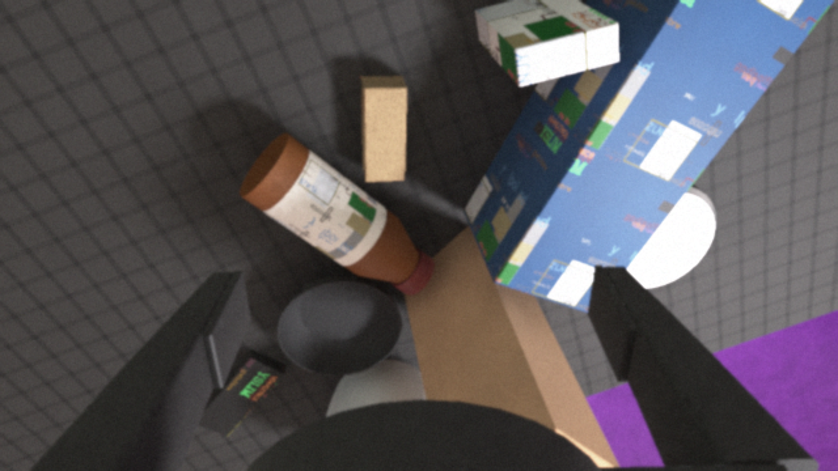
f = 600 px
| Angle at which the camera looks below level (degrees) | 56 deg |
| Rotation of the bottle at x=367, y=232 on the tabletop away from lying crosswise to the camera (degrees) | 45 deg |
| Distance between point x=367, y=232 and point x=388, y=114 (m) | 0.071 m |
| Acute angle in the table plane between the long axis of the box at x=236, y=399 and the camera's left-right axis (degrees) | 49 deg |
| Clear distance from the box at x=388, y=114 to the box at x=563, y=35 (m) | 0.049 m |
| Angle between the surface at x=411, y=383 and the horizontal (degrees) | 77 deg |
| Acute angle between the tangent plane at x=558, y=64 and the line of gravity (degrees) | 90 deg |
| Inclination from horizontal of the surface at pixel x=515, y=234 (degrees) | 89 deg |
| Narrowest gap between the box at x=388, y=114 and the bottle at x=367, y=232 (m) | 0.006 m |
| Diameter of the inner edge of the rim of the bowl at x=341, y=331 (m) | 0.084 m |
